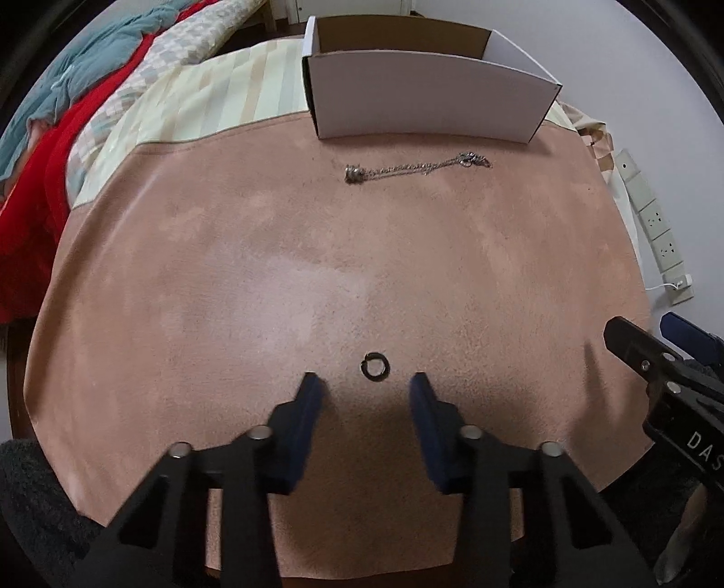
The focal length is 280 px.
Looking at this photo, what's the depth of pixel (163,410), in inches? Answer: I'd say 4.8in.
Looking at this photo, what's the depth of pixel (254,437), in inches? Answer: I'd say 2.9in.
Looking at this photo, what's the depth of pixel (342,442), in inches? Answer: I'd say 4.7in.
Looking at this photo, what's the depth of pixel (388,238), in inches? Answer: I'd say 5.9in.
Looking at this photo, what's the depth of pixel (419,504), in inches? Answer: I'd say 4.4in.
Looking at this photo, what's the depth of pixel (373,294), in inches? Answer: I'd say 5.5in.
